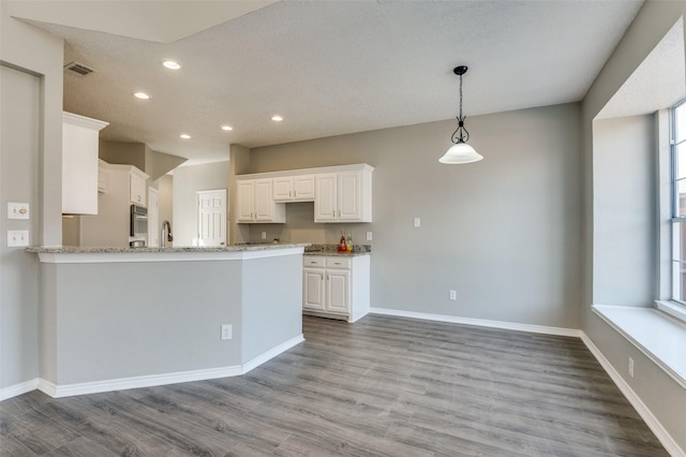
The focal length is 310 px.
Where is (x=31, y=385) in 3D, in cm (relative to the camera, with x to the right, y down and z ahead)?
(-231, 117, 233)

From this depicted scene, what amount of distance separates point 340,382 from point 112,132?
4.98 m

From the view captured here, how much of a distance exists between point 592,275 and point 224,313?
11.7ft

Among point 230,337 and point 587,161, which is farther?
point 587,161

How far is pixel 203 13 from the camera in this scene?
2326 mm

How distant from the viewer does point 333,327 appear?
3.97 metres

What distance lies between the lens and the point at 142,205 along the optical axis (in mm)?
5098

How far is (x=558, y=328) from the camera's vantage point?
369cm

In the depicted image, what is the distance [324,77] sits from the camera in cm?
307

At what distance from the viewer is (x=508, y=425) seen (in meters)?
1.97

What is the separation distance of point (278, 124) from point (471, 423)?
406 centimetres

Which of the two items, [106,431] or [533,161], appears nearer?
[106,431]

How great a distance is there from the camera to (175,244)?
7441mm

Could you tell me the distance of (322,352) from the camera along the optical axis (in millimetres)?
3131

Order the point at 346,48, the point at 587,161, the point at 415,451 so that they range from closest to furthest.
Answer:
the point at 415,451, the point at 346,48, the point at 587,161

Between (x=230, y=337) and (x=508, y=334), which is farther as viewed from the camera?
(x=508, y=334)

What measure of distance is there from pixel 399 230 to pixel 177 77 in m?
3.21

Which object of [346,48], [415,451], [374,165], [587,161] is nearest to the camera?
[415,451]

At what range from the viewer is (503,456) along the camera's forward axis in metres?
1.69

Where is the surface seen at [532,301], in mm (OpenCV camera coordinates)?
(2297, 891, 3811)

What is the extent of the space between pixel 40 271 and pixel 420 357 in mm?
3225

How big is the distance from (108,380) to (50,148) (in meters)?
1.80

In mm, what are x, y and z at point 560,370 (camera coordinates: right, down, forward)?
(1891, 1237, 2734)
